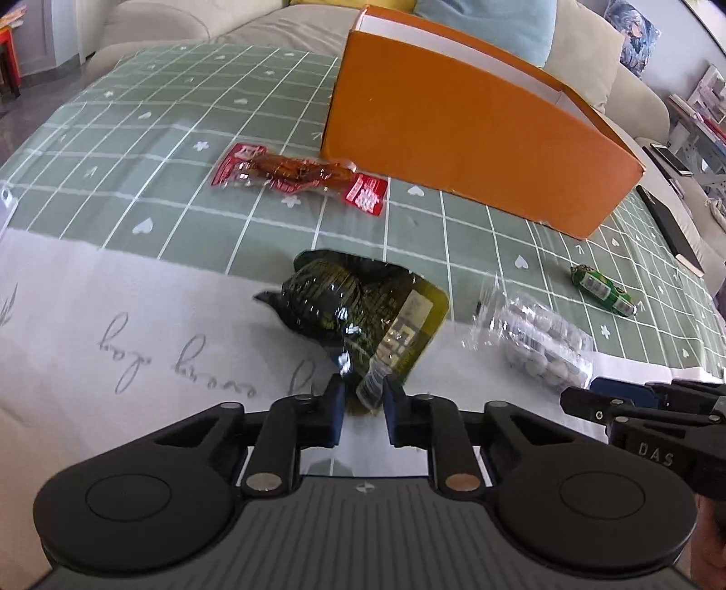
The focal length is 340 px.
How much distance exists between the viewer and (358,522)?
1.97 inches

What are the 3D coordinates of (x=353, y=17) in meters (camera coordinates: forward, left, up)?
(0.620, 0.028, 0.711)

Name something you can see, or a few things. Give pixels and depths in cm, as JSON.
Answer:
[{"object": "green checked cloth", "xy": [135, 150], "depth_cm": 22.5}, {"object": "dark green snack packet", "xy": [363, 312], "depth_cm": 15.8}, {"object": "red sausage packet", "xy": [299, 174], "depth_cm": 23.0}]

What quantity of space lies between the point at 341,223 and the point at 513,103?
0.524 ft

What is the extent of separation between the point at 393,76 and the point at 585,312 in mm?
247

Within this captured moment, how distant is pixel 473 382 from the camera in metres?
0.191

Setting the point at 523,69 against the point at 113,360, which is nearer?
the point at 113,360

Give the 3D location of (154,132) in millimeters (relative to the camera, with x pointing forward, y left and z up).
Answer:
(242, 196, 160)

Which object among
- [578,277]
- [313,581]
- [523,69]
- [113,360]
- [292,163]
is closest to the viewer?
[313,581]

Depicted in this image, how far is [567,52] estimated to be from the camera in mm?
744

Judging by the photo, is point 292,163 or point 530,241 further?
point 530,241

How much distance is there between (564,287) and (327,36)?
0.588m

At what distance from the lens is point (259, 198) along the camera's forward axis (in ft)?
0.741

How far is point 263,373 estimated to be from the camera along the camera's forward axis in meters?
0.164

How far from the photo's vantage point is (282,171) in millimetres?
224

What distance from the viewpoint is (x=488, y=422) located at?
0.298 feet

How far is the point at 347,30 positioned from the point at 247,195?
22.38 inches

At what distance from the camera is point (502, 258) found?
0.258m
